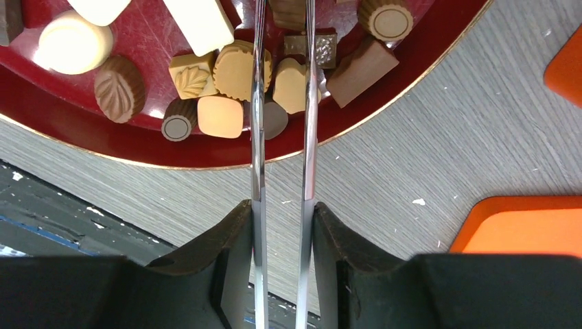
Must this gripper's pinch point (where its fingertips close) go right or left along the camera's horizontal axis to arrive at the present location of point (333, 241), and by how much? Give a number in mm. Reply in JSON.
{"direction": "right", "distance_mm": 17}

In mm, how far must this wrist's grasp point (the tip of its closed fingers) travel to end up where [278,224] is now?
111

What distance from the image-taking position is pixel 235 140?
0.610ft

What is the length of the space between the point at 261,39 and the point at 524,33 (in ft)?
0.457

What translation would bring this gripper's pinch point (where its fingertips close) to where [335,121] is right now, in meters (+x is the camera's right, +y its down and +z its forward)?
(0.030, -0.044, 0.015)

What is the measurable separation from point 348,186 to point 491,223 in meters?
0.118

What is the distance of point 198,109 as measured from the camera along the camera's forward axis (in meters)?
0.170

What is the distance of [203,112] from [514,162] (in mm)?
216

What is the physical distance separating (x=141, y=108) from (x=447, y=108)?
0.612 ft

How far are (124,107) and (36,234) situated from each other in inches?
7.52

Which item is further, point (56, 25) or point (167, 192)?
point (167, 192)

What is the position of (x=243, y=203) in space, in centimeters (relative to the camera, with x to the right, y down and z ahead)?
(-2.0, 1.6, 13.3)

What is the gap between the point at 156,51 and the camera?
6.24 inches

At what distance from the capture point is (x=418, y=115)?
7.34 inches

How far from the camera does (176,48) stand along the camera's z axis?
0.516 feet

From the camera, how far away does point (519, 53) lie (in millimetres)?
161

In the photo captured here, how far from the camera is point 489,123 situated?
19.0 centimetres

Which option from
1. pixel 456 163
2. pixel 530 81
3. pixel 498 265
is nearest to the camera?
pixel 498 265

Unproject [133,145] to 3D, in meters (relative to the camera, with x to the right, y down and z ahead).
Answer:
(-0.095, -0.014, 0.181)

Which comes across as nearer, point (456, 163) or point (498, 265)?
point (498, 265)

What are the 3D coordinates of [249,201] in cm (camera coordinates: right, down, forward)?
(-1.7, 1.5, 13.6)

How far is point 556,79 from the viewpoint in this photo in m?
0.161

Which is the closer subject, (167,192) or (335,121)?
(335,121)

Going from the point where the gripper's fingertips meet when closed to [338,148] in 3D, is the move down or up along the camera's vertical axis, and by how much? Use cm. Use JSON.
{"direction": "up", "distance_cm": 3.2}

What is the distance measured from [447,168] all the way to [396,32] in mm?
119

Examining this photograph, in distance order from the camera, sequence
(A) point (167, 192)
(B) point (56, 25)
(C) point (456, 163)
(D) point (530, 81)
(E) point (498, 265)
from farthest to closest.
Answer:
(A) point (167, 192)
(C) point (456, 163)
(D) point (530, 81)
(B) point (56, 25)
(E) point (498, 265)

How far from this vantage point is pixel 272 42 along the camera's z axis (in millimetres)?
154
